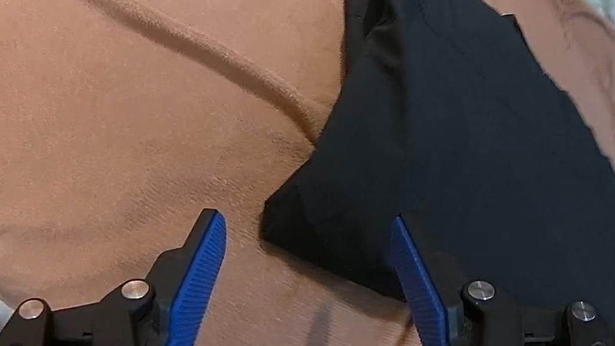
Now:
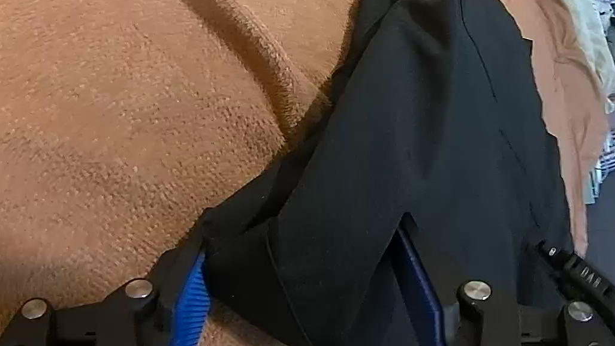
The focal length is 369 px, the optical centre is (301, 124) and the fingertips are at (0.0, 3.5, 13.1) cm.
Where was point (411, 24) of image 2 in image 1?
[377, 50]
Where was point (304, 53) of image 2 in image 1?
[317, 88]
